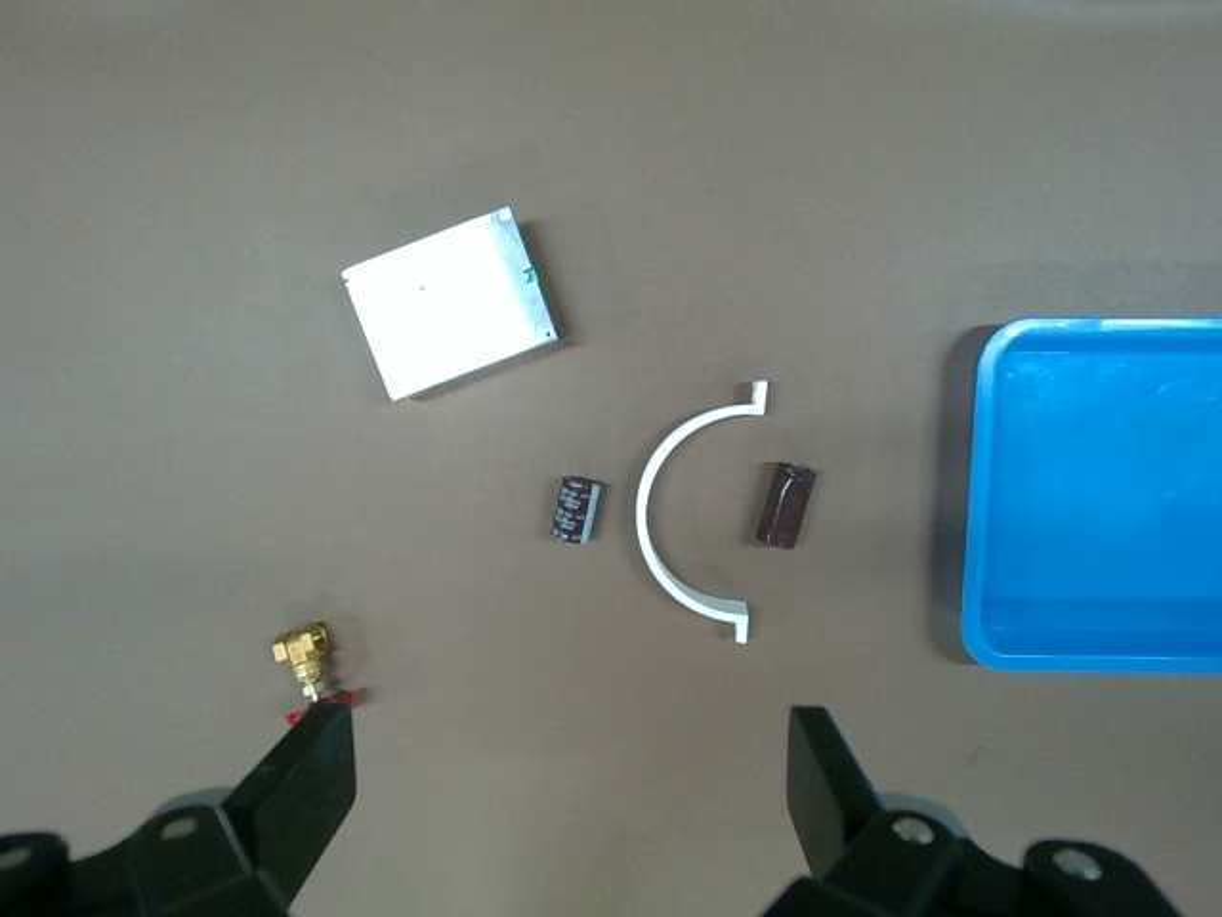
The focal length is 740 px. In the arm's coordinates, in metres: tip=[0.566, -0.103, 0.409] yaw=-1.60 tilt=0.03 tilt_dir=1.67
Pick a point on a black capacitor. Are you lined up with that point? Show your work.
Black capacitor: pixel (575, 509)
Going straight down, the gripper lands at: (619, 497)
Gap right in the picture ~ -0.032 m
Gap up in the picture ~ -0.005 m
Picture right, in the arm's axes = (cos(yaw), sin(yaw)) = (cos(-1.60), sin(-1.60)) = (-0.029, -1.000)
Picture up, in the arm's axes = (-sin(yaw), cos(yaw)) = (1.000, -0.029)
Move = gap right * picture right + gap up * picture up = -0.032 * (-0.029, -1.000) + (-0.005) * (1.000, -0.029) = (-0.004, 0.032) m
Target = tip + move = (0.566, -0.103) + (-0.004, 0.032) = (0.562, -0.071) m
Length of the move = sqrt((-0.004)**2 + 0.032**2) = 0.032 m
Lined up (within 0.02 m)? 0.032 >= 0.02, so no
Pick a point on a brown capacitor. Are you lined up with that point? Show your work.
Brown capacitor: pixel (785, 505)
Going straight down, the gripper lands at: (619, 497)
Gap right in the picture ~ 0.125 m
Gap up in the picture ~ -0.004 m
Picture right, in the arm's axes = (cos(yaw), sin(yaw)) = (cos(-1.60), sin(-1.60)) = (-0.029, -1.000)
Picture up, in the arm's axes = (-sin(yaw), cos(yaw)) = (1.000, -0.029)
Move = gap right * picture right + gap up * picture up = 0.125 * (-0.029, -1.000) + (-0.004) * (1.000, -0.029) = (-0.008, -0.125) m
Target = tip + move = (0.566, -0.103) + (-0.008, -0.125) = (0.558, -0.228) m
Length of the move = sqrt((-0.008)**2 + (-0.125)**2) = 0.125 m
Lined up (within 0.02 m)? 0.125 >= 0.02, so no
